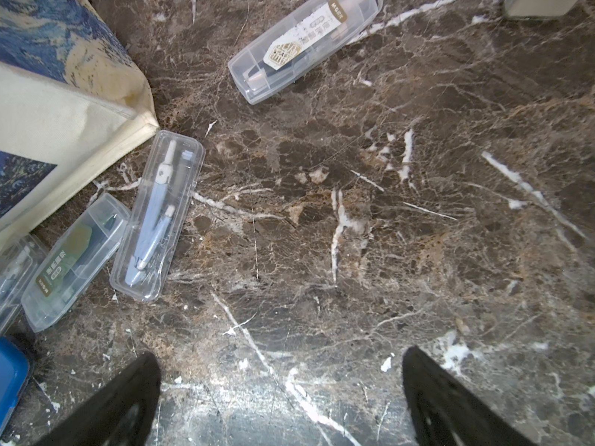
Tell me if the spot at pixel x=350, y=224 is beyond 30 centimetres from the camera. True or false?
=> False.
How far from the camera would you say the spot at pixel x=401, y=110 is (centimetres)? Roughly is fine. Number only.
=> 21
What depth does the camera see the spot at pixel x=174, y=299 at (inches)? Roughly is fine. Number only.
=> 9
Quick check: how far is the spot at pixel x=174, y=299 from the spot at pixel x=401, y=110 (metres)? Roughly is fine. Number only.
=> 0.25
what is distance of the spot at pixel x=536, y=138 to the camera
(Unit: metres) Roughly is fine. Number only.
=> 0.20
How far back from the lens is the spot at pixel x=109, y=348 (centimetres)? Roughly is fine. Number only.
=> 22
